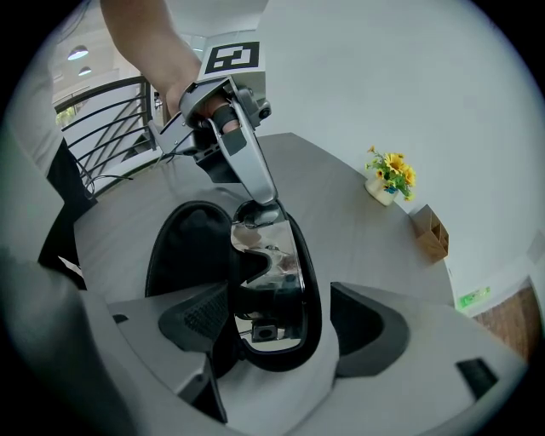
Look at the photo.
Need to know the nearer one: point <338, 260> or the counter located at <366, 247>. point <338, 260>
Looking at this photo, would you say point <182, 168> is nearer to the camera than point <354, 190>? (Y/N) Y
